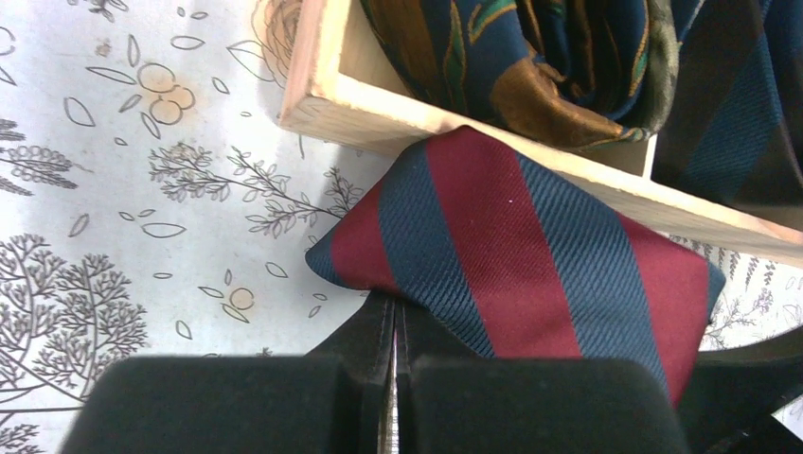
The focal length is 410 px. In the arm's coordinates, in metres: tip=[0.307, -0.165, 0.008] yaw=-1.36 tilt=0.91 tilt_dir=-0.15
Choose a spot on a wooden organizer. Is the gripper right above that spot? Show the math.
Wooden organizer: at (379, 104)
Going straight down, the gripper lands at: (397, 282)
Gap right in the picture ≈ -0.023 m
Gap up in the picture ≈ 0.051 m
Picture right, in the arm's axes = (cos(yaw), sin(yaw)) = (cos(-1.36), sin(-1.36)) = (0.209, -0.978)
Picture up, in the arm's axes = (-sin(yaw), cos(yaw)) = (0.978, 0.209)
Move = gap right × picture right + gap up × picture up = -0.023 × (0.209, -0.978) + 0.051 × (0.978, 0.209) = (0.045, 0.033) m
Goal = tip + move = (0.307, -0.165) + (0.045, 0.033) = (0.352, -0.132) m
Length of the move = √(0.045² + 0.033²) = 0.056 m
Lined up (within 0.02 m)? 0.056 ≥ 0.02, so no
